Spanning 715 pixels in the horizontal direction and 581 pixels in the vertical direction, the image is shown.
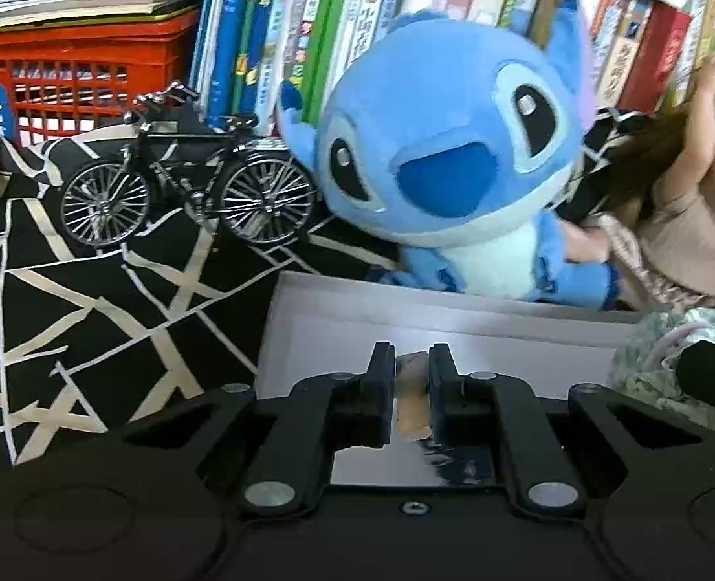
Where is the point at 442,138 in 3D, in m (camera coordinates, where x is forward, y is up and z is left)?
(0.202, 0.067, -0.037)

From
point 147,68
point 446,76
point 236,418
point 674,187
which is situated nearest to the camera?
point 236,418

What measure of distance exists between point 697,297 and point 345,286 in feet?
0.933

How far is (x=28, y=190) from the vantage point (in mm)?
292

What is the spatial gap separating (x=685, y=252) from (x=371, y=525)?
0.353m

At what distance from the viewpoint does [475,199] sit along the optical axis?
221 millimetres

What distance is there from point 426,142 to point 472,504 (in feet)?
0.565

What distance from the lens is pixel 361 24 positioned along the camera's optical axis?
29.3cm

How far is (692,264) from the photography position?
306mm

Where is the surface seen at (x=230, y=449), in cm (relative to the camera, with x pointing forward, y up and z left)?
(8.0, -2.8, 2.3)

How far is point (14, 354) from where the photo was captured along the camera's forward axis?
0.214 m

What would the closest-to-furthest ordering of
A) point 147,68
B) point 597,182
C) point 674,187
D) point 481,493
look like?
1. point 481,493
2. point 147,68
3. point 674,187
4. point 597,182

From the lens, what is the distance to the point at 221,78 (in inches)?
11.61

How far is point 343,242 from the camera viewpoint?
0.344 m

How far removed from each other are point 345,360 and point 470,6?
0.254m

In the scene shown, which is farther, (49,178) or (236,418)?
(49,178)

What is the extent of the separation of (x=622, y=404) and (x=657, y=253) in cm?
30.3

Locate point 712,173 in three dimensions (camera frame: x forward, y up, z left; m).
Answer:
(0.269, 0.079, -0.251)

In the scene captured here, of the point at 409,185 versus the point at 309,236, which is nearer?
the point at 409,185

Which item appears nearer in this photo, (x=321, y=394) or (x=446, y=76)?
(x=321, y=394)

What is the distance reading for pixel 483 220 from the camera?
0.765ft

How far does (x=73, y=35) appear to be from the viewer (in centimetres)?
23.1

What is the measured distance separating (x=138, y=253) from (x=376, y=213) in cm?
16.3
